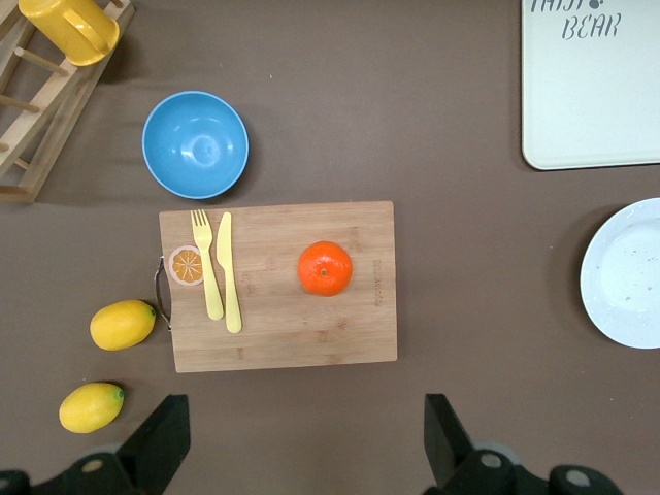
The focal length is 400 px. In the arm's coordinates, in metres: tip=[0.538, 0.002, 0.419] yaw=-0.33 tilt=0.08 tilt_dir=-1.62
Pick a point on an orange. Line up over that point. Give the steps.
Orange: pixel (324, 263)
Spot straight below the gripper: (319, 255)
Offset right in the picture ≈ 0.007 m
Offset up in the picture ≈ -0.010 m
Picture right, in the arm's axes = (cos(yaw), sin(yaw)) = (cos(-0.33), sin(-0.33)) = (0.946, -0.324)
Picture up, in the arm's axes = (-sin(yaw), cos(yaw)) = (0.324, 0.946)
Move = offset right × picture right + offset up × picture up = 0.007 × (0.946, -0.324) + (-0.010) × (0.324, 0.946) = (0.003, -0.012) m
Target = tip + move = (0.538, 0.002) + (0.003, -0.012) = (0.541, -0.010) m
Length of the move = √(0.003² + (-0.012)²) = 0.012 m
Lined up to begin with (within 0.02 m)? 0.012 < 0.02, so yes
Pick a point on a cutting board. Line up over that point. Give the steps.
Cutting board: pixel (294, 327)
Spot straight below the gripper: (319, 255)
Offset right in the picture ≈ -0.039 m
Offset up in the picture ≈ -0.114 m
Picture right, in the arm's axes = (cos(yaw), sin(yaw)) = (cos(-0.33), sin(-0.33)) = (0.946, -0.324)
Picture up, in the arm's axes = (-sin(yaw), cos(yaw)) = (0.324, 0.946)
Move = offset right × picture right + offset up × picture up = -0.039 × (0.946, -0.324) + (-0.114) × (0.324, 0.946) = (-0.074, -0.095) m
Target = tip + move = (0.538, 0.002) + (-0.074, -0.095) = (0.464, -0.093) m
Length of the move = √((-0.074)² + (-0.095)²) = 0.120 m
Lined up to begin with (within 0.02 m)? 0.120 ≥ 0.02, so no
